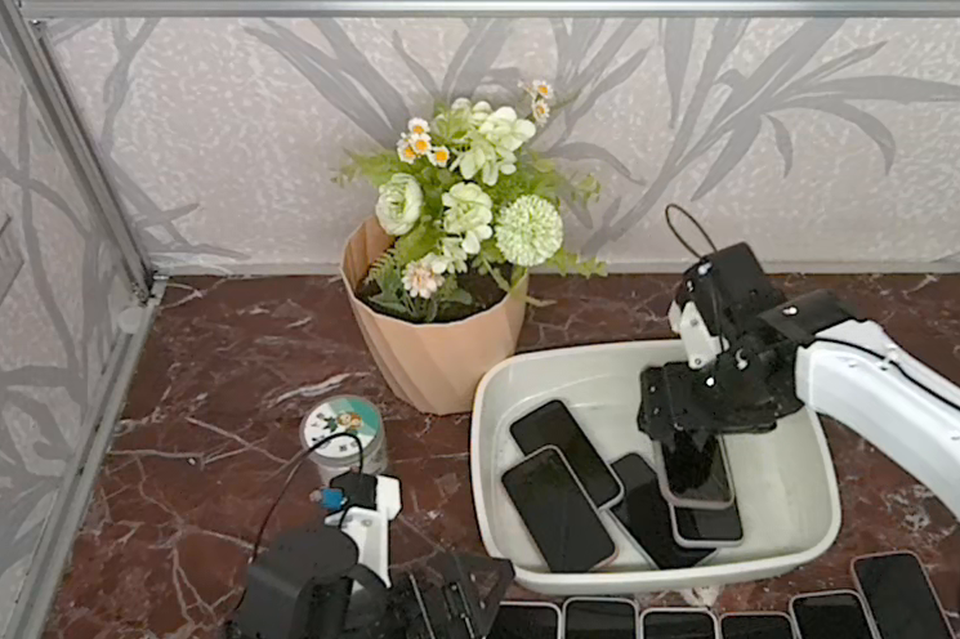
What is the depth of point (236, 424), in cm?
107.9
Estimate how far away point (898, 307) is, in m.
1.199
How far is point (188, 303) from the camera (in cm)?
120.7
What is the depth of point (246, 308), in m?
1.199
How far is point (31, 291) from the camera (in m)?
1.036
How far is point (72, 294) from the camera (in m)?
1.125
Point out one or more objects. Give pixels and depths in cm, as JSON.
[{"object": "beige flower pot", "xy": [452, 365], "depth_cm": 98.8}, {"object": "large phone pink case", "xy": [566, 531], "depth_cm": 96.6}, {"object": "dark phone back of box", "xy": [552, 425], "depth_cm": 107.3}]
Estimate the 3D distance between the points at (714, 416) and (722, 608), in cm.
21.9
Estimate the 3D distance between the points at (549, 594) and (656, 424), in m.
0.213
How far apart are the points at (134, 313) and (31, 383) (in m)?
0.212
